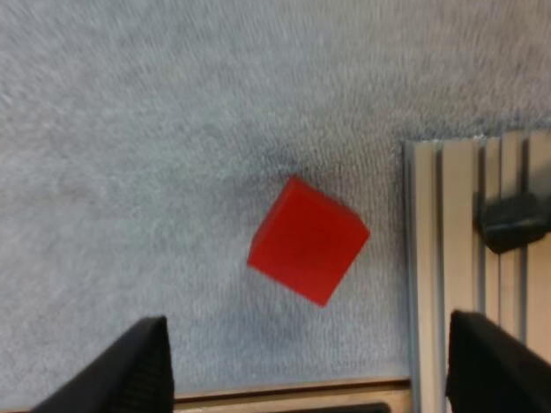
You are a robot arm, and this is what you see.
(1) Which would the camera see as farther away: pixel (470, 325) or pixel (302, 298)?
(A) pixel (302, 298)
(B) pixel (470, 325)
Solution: (A) pixel (302, 298)
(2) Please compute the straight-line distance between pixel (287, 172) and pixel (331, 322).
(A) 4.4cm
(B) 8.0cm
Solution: (B) 8.0cm
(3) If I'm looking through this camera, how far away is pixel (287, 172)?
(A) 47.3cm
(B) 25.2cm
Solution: (B) 25.2cm
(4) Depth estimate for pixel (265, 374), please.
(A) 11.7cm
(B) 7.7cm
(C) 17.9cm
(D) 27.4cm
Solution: (D) 27.4cm
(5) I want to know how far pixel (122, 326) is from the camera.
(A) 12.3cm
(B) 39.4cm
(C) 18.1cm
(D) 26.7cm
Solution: (D) 26.7cm
